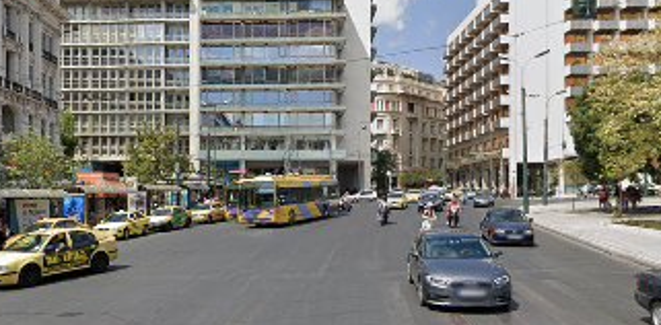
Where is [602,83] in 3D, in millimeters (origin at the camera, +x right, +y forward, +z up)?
(13817, 35721, 4000)

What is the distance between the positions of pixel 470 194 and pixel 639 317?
65.4m

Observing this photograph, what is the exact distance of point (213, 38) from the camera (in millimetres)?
80045

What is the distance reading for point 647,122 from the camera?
33307 mm

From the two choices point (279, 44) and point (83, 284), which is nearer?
point (83, 284)

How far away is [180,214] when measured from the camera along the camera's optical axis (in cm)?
3805

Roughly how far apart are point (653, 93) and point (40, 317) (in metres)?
27.5

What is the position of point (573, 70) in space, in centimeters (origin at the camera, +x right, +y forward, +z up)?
(2692, 7773, 1012)

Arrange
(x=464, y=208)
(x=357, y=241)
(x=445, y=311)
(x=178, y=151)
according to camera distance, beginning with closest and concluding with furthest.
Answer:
(x=445, y=311) < (x=357, y=241) < (x=464, y=208) < (x=178, y=151)

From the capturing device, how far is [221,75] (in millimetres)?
79800

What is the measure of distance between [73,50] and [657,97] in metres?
66.3

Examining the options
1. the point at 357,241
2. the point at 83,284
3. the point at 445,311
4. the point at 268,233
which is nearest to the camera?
the point at 445,311

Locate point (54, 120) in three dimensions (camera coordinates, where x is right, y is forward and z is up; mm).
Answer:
(-23154, 54076, 3530)

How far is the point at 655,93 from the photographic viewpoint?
98.5ft

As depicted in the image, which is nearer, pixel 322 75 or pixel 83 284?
pixel 83 284

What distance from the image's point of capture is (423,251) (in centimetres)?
1282

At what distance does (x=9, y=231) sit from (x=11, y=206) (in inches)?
76.7

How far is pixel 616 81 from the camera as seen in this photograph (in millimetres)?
35102

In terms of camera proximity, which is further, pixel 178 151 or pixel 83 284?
pixel 178 151

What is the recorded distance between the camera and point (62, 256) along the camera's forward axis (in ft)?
54.5

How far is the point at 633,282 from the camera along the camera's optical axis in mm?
15242

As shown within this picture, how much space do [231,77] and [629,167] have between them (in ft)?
176

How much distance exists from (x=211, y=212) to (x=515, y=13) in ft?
179
